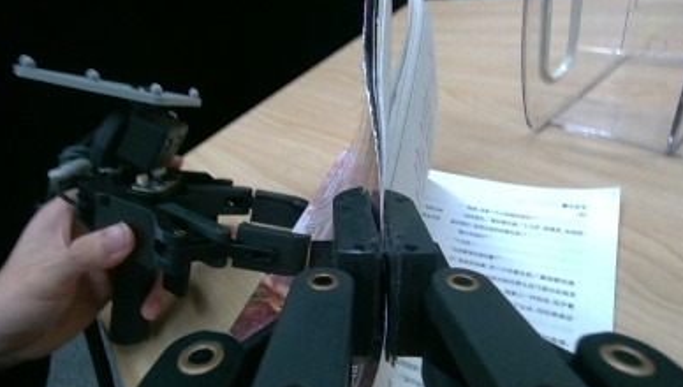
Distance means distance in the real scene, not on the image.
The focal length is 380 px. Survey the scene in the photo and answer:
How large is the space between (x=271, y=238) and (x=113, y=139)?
0.11m

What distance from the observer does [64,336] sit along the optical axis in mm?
233

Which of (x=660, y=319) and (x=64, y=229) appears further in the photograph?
(x=64, y=229)

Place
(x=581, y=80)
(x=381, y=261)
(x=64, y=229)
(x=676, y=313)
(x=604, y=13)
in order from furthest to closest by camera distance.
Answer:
(x=604, y=13) → (x=581, y=80) → (x=64, y=229) → (x=676, y=313) → (x=381, y=261)

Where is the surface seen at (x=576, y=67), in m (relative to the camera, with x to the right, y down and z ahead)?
(0.207, -0.111, 0.338)

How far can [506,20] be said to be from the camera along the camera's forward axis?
46.3cm

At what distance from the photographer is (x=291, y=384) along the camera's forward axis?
0.159 feet

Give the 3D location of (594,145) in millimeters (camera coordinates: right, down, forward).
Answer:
(176, -34, 267)

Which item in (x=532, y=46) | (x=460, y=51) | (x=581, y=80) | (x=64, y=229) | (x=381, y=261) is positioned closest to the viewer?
(x=381, y=261)

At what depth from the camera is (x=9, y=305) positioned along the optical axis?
0.658 feet

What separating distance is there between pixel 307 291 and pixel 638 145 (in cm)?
27.9

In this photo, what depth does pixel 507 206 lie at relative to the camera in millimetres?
250

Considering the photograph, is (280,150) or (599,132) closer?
(599,132)

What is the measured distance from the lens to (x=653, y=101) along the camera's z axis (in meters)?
0.28

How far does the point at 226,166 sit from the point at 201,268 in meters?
0.14

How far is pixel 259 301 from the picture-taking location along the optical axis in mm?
257

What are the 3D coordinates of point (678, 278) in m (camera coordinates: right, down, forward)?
(0.163, 0.041, 0.186)

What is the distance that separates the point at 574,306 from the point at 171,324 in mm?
256

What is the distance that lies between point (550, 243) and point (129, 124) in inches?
9.83

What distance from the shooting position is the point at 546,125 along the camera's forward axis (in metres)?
0.30

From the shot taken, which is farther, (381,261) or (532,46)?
(532,46)

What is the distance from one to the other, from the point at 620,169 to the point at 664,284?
85 millimetres

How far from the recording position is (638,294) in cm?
18.7
